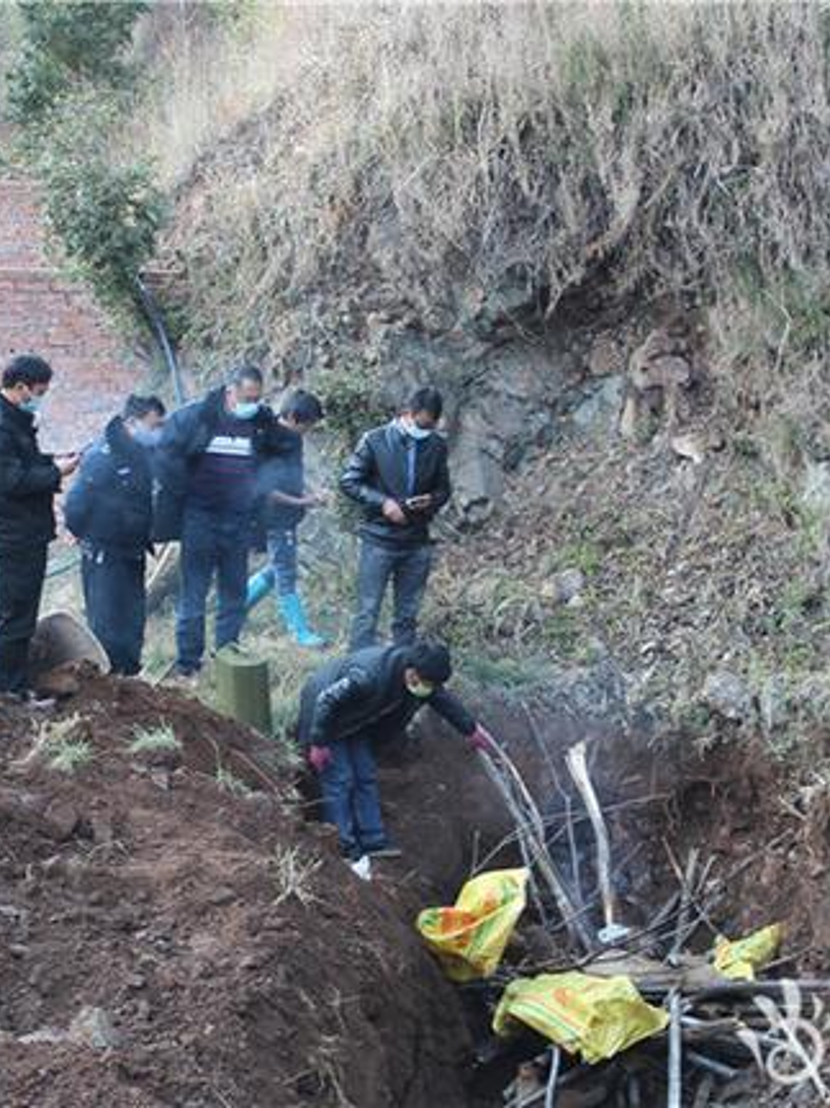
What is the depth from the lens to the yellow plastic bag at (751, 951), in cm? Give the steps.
Edge pixels: (710, 956), (783, 937)
True size parallel to the image plane ~ 33.4 cm
Size in pixels = sqrt((783 - 710)**2 + (956 - 937)**2) = 75 px
Focal length ~ 1830 px
Depth = focal length * true size / size in pixels = 1830 * 33.4 / 75 = 815.0 cm
